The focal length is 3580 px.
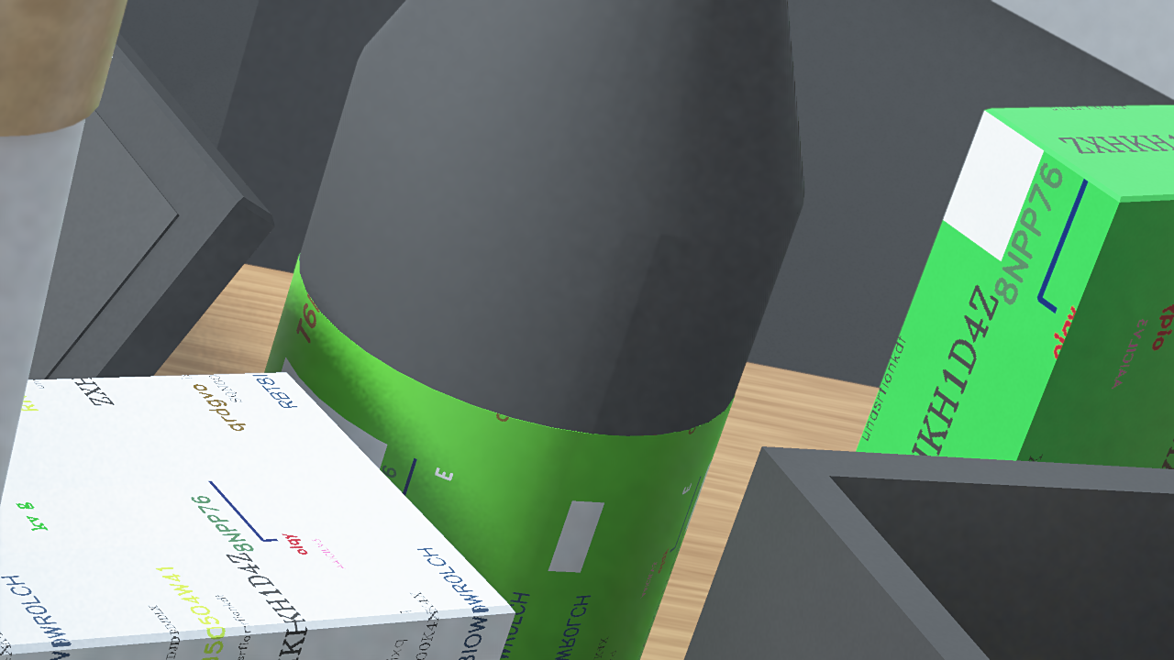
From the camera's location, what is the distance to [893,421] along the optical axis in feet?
2.325

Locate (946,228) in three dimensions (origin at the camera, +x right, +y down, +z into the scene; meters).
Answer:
(0.070, -0.020, 0.695)

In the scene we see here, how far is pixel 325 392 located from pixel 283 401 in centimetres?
6.2

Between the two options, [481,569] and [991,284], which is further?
[991,284]

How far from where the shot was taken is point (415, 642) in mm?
472

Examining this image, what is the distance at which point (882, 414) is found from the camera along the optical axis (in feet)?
2.332

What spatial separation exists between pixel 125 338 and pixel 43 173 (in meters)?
0.251

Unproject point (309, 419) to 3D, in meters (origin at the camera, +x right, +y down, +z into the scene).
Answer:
(-0.040, 0.013, 0.510)

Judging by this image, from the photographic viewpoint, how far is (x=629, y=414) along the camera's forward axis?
56.7cm

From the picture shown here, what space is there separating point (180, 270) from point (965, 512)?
0.125m

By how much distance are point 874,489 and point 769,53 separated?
7.4 centimetres

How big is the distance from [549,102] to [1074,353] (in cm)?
16.8

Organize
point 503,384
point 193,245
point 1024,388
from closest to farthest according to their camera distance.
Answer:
point 193,245
point 503,384
point 1024,388

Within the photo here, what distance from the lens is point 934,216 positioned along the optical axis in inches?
136.50

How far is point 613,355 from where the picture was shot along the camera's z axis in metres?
0.559

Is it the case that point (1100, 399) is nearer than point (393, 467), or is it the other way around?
point (393, 467)

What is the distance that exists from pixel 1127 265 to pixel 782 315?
246.2 cm

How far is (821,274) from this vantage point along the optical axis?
3.248 metres

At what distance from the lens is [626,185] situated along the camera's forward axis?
549mm

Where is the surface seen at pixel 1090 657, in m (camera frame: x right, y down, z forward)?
(0.081, 0.052, 0.573)

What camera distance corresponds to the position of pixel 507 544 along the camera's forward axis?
1.876ft

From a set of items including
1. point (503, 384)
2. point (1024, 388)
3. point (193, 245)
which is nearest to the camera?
point (193, 245)
